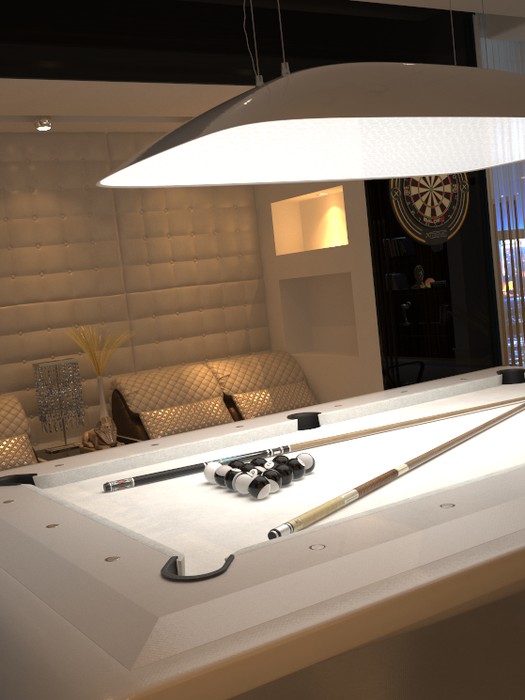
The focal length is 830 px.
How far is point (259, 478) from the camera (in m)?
2.151
